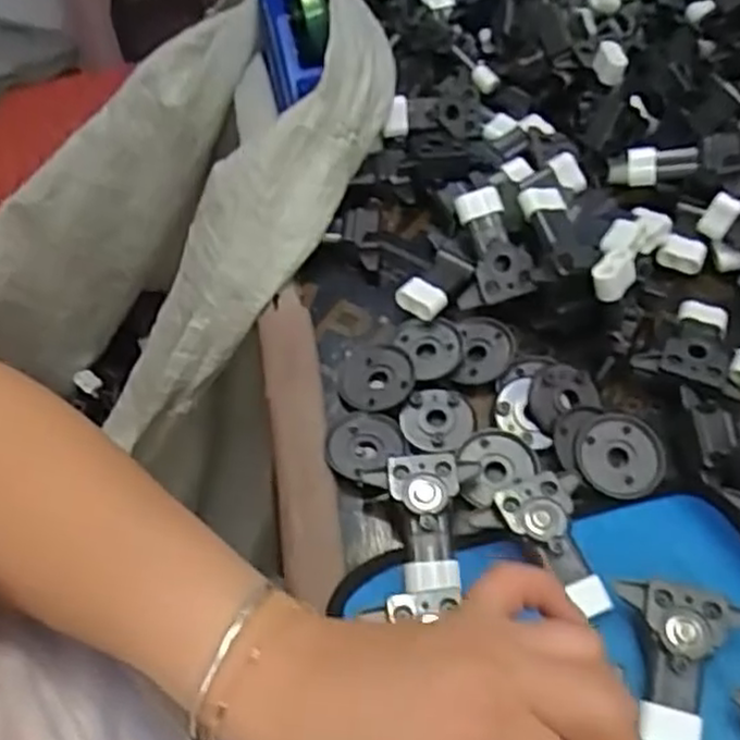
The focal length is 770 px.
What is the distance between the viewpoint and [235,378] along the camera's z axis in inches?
23.02

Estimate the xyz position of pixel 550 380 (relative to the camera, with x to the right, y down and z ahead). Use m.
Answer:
(0.093, 0.005, 0.401)

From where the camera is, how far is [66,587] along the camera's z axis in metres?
0.281

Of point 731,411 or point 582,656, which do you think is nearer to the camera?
point 582,656

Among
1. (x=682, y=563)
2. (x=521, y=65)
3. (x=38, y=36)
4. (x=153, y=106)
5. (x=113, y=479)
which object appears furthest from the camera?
(x=38, y=36)

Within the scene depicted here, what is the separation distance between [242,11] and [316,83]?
152 mm

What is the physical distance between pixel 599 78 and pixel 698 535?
0.297 m

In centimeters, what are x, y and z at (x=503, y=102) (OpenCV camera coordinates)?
(9.6, -19.2, 55.7)

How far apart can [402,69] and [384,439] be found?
0.302 metres

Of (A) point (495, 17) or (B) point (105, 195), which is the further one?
(B) point (105, 195)

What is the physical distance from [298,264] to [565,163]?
6.90 inches

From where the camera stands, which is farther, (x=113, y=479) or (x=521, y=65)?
(x=521, y=65)

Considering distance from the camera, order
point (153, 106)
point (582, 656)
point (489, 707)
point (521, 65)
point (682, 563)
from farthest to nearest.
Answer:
1. point (153, 106)
2. point (521, 65)
3. point (682, 563)
4. point (582, 656)
5. point (489, 707)

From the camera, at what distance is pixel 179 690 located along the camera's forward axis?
0.859 feet

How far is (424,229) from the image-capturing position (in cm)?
49.7

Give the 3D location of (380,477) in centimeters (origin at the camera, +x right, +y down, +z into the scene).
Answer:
(0.5, 5.2, 37.9)

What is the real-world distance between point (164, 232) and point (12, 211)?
13.0cm

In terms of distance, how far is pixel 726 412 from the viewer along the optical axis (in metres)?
0.385

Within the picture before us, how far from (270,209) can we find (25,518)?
0.237 m

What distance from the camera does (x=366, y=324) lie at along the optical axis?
45.8cm

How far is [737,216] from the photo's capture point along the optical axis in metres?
0.447

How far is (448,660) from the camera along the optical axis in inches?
9.32

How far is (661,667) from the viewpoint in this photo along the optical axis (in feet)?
1.066
